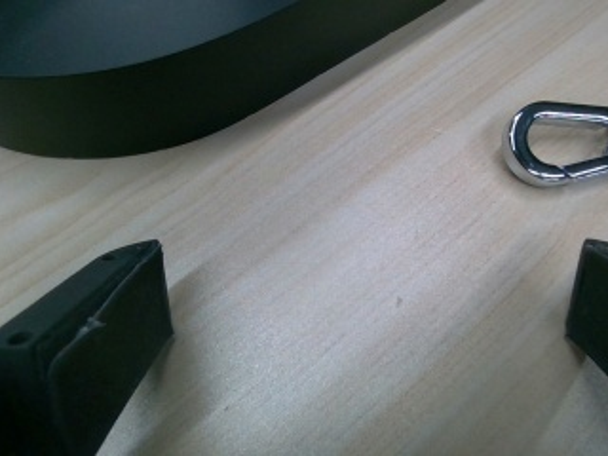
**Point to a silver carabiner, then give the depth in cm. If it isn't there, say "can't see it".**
(589, 143), 11.7 centimetres

